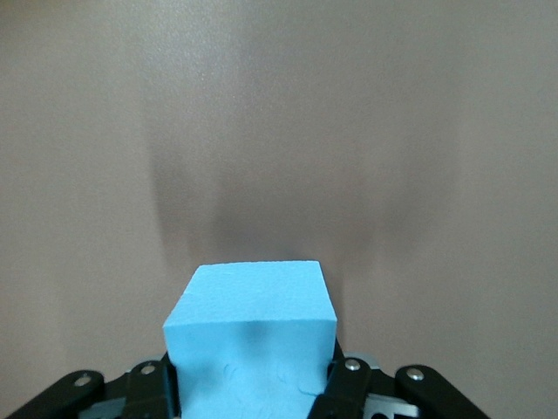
> Farther one, the light blue foam cube seen at (x=251, y=349) or pixel (x=112, y=345)?
pixel (x=112, y=345)
> Need depth of pixel (x=202, y=37) from the camera. Use inches. Number only.
5.9
> Estimate the camera's range to pixel (x=397, y=232). Use inches. Number only.
6.8
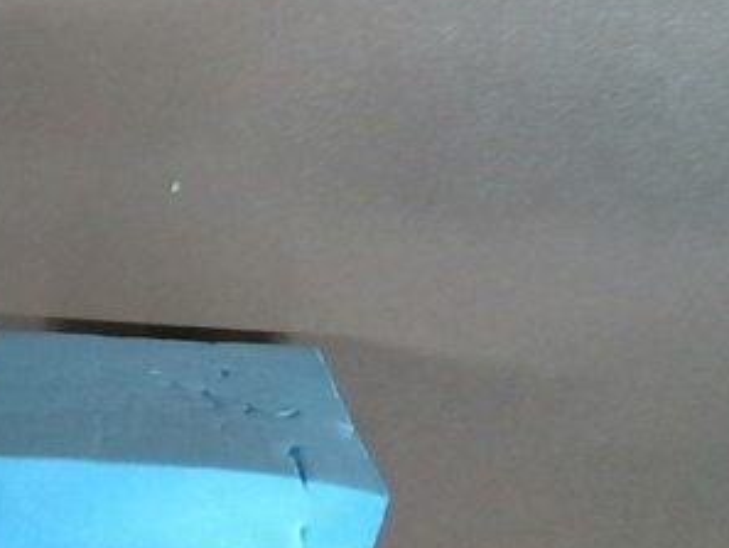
> Farther one, pixel (x=158, y=200) or pixel (x=114, y=377)?
pixel (x=158, y=200)
> Need depth of pixel (x=303, y=165) from the camera. Use inches. Number only.
7.4
> Estimate the camera's range to pixel (x=693, y=337). Use inches. Number only.
8.2
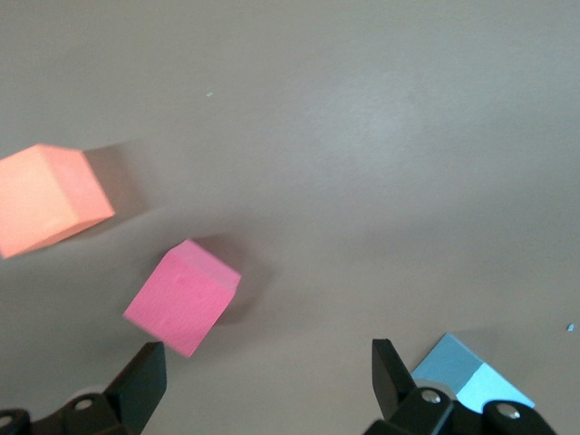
> Farther one, the red block seen at (x=182, y=296) or pixel (x=27, y=372)?
pixel (x=27, y=372)
> Need depth of pixel (x=136, y=366) from the camera. Use inches. Number only.
4.9
> Estimate the camera's range to pixel (x=430, y=62). Use inches. Number only.
12.3
